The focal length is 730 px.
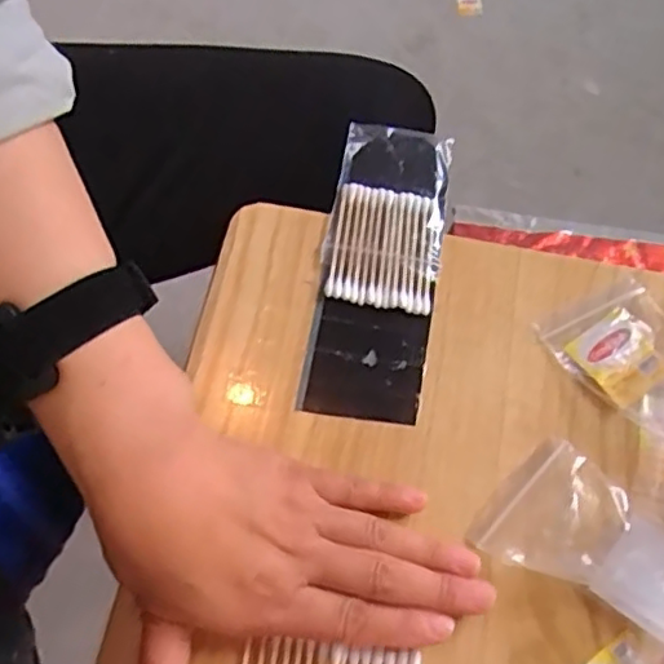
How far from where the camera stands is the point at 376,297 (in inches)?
15.11

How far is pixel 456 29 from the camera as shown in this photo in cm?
116.6

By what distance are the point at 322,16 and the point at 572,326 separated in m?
1.083

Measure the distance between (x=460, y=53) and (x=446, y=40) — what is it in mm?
32

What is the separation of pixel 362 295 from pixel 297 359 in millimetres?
48

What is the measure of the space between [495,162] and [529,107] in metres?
0.101

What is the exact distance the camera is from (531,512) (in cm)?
33.6

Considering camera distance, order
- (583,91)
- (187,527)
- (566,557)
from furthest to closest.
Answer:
(583,91) > (566,557) > (187,527)

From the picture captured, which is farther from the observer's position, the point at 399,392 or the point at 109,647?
the point at 399,392

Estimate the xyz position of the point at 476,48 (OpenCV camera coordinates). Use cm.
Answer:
(23.8, -46.9, 115.3)

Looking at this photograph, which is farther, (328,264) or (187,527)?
(328,264)

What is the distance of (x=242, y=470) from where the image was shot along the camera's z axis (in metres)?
0.313

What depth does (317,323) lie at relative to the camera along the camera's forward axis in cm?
38.3

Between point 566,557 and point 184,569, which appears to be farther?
point 566,557

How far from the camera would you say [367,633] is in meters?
0.312

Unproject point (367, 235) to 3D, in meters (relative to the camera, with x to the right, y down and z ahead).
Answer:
(0.020, -0.054, 0.400)

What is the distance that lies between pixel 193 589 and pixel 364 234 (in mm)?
199

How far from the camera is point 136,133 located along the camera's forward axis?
558 mm

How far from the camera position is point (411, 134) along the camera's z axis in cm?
43.5

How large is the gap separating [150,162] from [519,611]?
0.416 meters

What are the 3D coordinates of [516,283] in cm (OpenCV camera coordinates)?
(10.4, -2.8, 40.3)

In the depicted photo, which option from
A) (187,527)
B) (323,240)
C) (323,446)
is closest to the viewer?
(187,527)

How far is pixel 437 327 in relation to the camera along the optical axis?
0.378 metres
